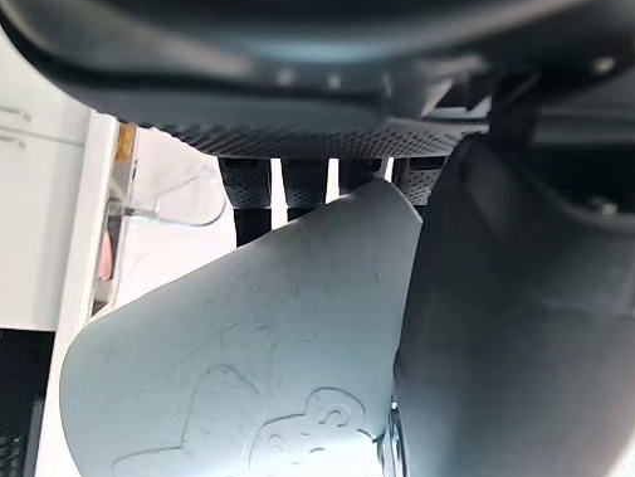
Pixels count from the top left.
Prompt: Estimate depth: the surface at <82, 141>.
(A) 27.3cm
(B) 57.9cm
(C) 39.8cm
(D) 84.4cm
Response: D

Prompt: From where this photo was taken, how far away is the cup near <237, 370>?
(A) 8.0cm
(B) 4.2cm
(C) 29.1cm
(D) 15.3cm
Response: A

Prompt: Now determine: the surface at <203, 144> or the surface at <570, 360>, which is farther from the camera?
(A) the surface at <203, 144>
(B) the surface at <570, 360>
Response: A

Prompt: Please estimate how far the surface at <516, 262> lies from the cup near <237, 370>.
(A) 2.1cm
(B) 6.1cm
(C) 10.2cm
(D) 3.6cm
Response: B

